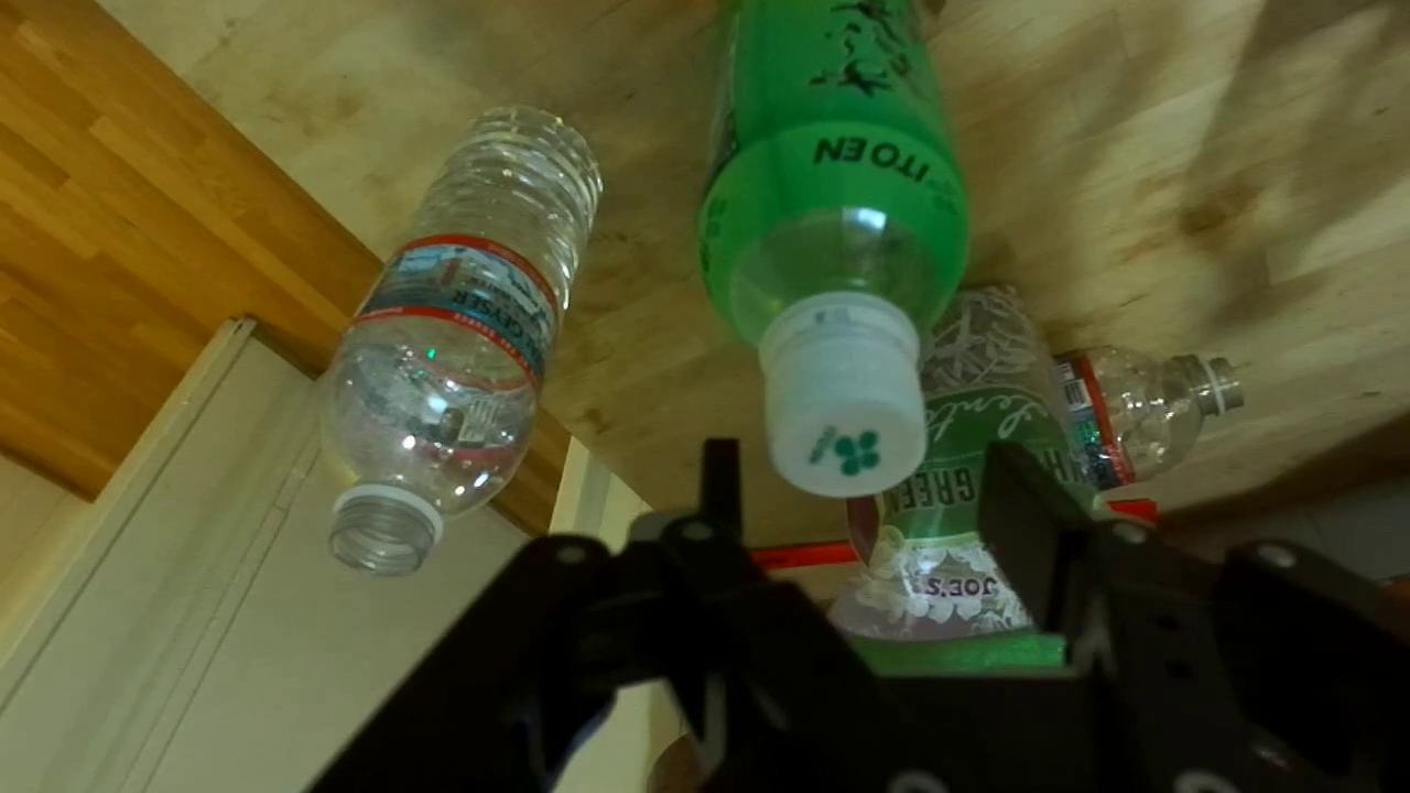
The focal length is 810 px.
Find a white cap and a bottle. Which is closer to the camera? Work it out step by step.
White cap: at (839, 348), depth ~ 14.5 cm
Bottle: at (433, 378), depth ~ 23.0 cm
Compare the depths: 14.5 < 23.0
Closer: white cap
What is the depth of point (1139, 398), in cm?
38.0
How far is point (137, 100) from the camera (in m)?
1.333
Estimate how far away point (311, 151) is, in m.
0.349
